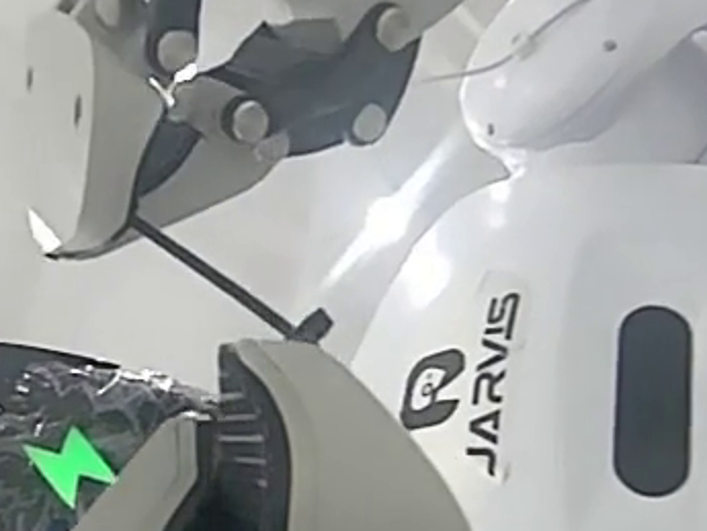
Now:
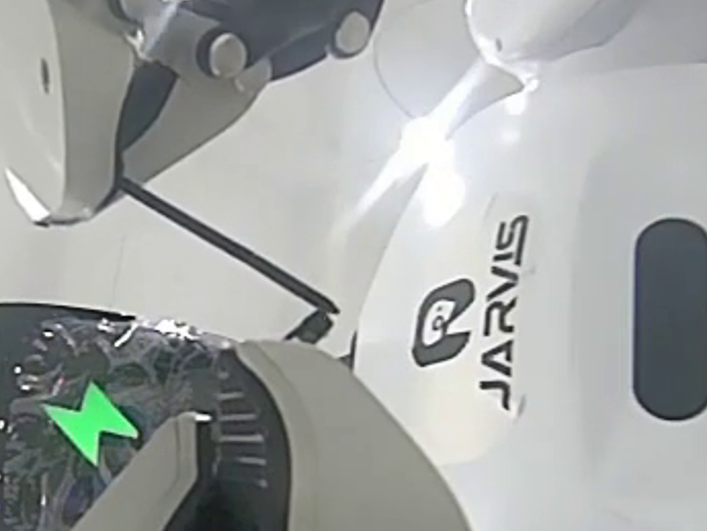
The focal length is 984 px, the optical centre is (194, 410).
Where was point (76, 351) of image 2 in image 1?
[60, 394]
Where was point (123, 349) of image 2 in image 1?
[108, 396]
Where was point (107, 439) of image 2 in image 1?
[85, 483]
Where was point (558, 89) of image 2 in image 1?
[546, 177]
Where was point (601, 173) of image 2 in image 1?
[590, 258]
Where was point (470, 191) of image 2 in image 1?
[457, 269]
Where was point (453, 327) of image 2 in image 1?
[442, 394]
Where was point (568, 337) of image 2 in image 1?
[554, 410]
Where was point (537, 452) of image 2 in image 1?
[520, 517]
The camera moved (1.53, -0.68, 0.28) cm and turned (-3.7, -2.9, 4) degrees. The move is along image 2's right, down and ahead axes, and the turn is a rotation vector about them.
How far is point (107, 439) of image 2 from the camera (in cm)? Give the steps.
In image 1: (85, 483)
Lens distortion: small
With the camera's turn undone = (85, 483) rotated by (3.7, 2.9, -4) degrees = (138, 425)
Shift in x = 138 − 107 = 31 px
Pixels from centre = 138 − 194 = -56 px
Depth = (focal length × move right − pixels from centre × move ahead) ÷ shift = (984 × 1.53 − (-56) × 0.28) ÷ 31 = (1505.52 − (-15.68)) ÷ 31 = 1521.2 ÷ 31 = 49.1 cm
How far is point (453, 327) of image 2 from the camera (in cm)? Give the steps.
In image 1: (442, 394)
Lens distortion: small
With the camera's turn undone = (442, 394) rotated by (3.7, 2.9, -4) degrees = (493, 310)
Shift in x = 493 − 453 = 40 px
Pixels from centre = 493 − 194 = 299 px
Depth = (focal length × move right − pixels from centre × move ahead) ÷ shift = (984 × 1.53 − 299 × 0.28) ÷ 40 = (1505.52 − 83.72) ÷ 40 = 1421.8 ÷ 40 = 35.5 cm
